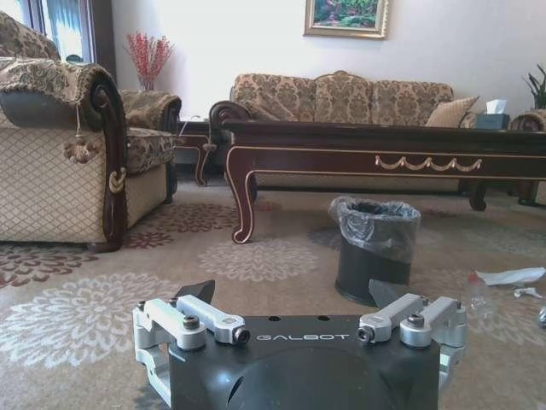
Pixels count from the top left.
What's the distance to point column 107, row 220 from the camera position? No need to be exact.
approx. 122 centimeters
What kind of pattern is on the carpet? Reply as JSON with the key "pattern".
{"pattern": "floral"}
Quick one: point column 229, row 180 nearer the lens than the paper at column 511, row 275?
no
Need depth of the bin at column 375, row 251 from the camera. No need to be exact.
approx. 91 centimeters
Say which is nearer to the lens: point column 511, row 61 or point column 337, row 182.
point column 337, row 182
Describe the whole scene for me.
This is a living room with ornate, patterned sofas and a dark wooden table with gold trim, and a framed picture hangs on the wall. A black trash bin with a clear liner stands on the carpet, with some litter lying to its right. A gripper with silver fingers is at the bottom of the view.
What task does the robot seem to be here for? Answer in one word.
Cleaning
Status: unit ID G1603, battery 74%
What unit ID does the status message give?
Unit ID G1603
